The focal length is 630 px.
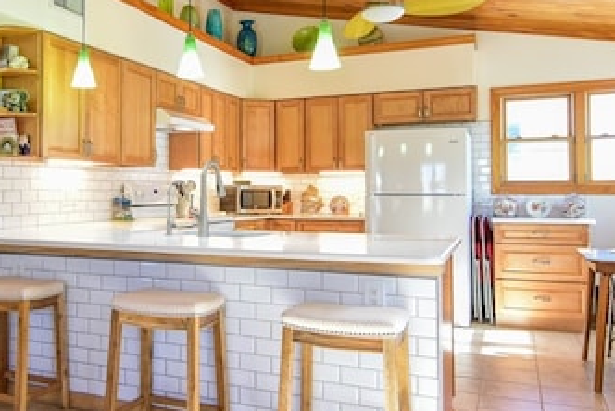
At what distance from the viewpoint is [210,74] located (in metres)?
5.55

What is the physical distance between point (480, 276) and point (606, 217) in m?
1.22

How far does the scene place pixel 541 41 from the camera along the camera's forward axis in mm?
6088

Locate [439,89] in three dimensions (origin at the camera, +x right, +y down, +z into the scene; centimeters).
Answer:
(119, -108, 611)

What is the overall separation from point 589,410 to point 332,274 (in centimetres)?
177

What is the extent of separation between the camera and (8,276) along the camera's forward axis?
3.19 meters

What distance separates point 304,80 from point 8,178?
11.5ft

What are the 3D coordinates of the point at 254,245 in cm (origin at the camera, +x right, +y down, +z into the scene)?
(-24, 18, 284)

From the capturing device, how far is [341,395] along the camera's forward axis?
273 cm

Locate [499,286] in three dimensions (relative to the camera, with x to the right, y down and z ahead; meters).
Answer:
(1.58, 0.68, 5.76)

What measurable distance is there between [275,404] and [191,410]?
0.43 m

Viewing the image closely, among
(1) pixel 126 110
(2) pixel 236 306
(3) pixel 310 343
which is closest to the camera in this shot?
(3) pixel 310 343

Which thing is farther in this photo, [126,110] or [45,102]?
[126,110]

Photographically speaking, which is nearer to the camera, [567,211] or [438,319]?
[438,319]

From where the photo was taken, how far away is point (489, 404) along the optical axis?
3.64m

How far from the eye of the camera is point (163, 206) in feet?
17.2

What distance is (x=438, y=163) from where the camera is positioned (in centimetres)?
570

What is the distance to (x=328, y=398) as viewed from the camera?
2.75 metres

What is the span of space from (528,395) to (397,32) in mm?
3885

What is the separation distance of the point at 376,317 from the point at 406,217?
11.3ft

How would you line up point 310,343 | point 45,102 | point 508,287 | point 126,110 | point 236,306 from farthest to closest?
point 508,287, point 126,110, point 45,102, point 236,306, point 310,343

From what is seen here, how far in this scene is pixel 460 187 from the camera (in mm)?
5671

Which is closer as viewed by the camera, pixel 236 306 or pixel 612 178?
pixel 236 306
